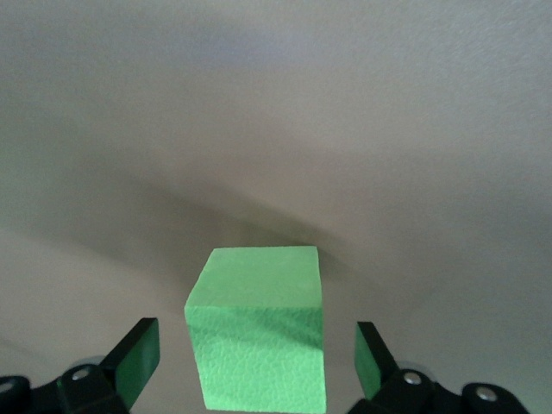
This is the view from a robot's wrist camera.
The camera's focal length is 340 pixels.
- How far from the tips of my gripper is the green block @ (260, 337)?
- The fingertips are 2.7 centimetres from the green block @ (260, 337).
